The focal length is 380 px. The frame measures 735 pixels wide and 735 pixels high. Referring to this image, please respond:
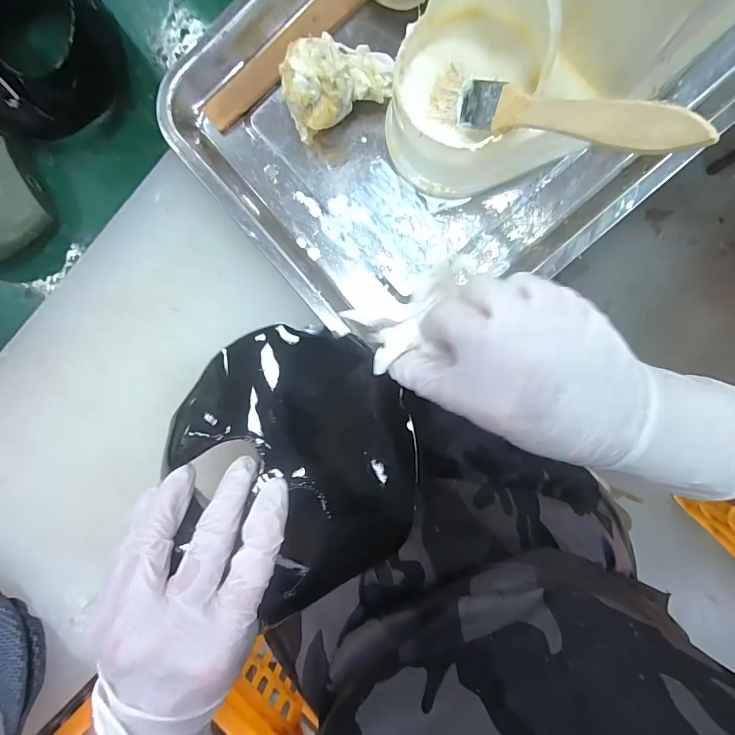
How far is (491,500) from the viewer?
334 millimetres

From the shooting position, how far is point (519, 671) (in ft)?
0.620

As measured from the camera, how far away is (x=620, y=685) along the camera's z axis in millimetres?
168

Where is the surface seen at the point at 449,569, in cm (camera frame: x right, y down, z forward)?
(6.7, 16.6, 31.3)

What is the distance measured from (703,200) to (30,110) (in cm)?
129.3

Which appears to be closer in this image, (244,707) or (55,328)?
(55,328)

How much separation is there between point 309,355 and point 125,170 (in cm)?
26.6

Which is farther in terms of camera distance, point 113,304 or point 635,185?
point 113,304

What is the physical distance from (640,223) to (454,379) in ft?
3.437

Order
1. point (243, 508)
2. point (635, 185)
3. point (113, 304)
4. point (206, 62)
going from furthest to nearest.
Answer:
point (113, 304), point (206, 62), point (635, 185), point (243, 508)

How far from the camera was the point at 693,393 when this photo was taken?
0.183 meters

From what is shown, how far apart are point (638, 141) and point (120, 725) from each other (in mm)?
364

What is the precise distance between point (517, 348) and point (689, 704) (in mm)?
160

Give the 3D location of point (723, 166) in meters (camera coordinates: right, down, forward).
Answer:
(0.870, -0.490, 0.929)

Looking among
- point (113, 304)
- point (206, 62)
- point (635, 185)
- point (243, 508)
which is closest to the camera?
point (243, 508)

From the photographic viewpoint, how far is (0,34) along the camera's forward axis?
0.910 ft

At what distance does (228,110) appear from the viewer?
0.287 meters

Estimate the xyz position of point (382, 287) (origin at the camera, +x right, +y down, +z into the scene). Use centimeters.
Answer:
(1.1, -5.9, 28.1)

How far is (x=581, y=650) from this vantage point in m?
0.188

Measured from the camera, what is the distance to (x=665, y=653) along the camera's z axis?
182 mm

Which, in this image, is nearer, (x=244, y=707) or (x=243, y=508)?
(x=243, y=508)

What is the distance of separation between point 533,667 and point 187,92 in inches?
16.43

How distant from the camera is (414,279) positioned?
27.8 centimetres
